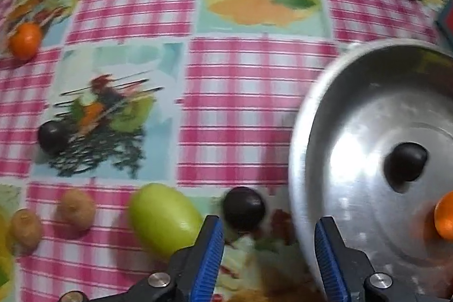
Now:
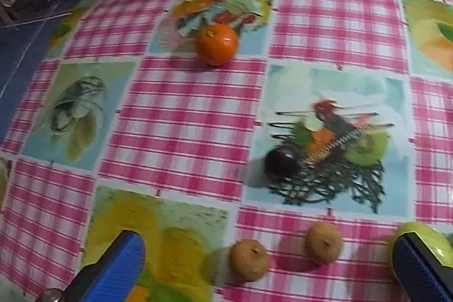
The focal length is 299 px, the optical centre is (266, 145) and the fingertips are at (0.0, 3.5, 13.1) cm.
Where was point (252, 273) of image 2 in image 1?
[24, 239]
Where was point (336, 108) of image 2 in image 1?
[109, 81]
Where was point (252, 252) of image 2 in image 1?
[20, 220]
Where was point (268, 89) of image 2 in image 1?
[58, 73]
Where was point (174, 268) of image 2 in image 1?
out of view
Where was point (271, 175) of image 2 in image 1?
[48, 151]
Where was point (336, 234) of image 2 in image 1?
[83, 199]
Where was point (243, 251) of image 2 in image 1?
[16, 220]
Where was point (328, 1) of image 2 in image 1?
out of view
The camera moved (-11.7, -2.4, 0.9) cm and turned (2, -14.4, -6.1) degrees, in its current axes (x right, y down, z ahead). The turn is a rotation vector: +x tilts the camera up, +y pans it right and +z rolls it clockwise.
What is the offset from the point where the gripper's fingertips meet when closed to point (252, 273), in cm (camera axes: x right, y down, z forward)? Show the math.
Same point in image 1: (24, 239)
Lens distortion: too large to triangulate
Depth ≈ 16.5 cm
Right of the camera ≈ -0.8 cm
Down from the camera ≈ 7.6 cm
Offset = (right, down, depth) − fingertips = (-0.8, 7.6, 16.5) − (0.0, 3.5, 13.1) = (-0.8, 4.1, 3.4) cm
Between the fingers? no
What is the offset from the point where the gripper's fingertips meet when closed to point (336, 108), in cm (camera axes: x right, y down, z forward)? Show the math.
Same point in image 1: (109, 81)
Lens distortion: too large to triangulate
Depth ≈ 22.6 cm
Right of the camera = (x − centre x) × depth ÷ focal length = (336 − 266) × 22.6 ÷ 299 = 5.3 cm
Down from the camera = (y − centre y) × depth ÷ focal length = (108 − 145) × 22.6 ÷ 299 = -2.8 cm
Offset = (right, down, depth) − fingertips = (5.3, -2.8, 22.6) − (0.0, 3.5, 13.1) = (5.3, -6.3, 9.5) cm
Between the fingers? no
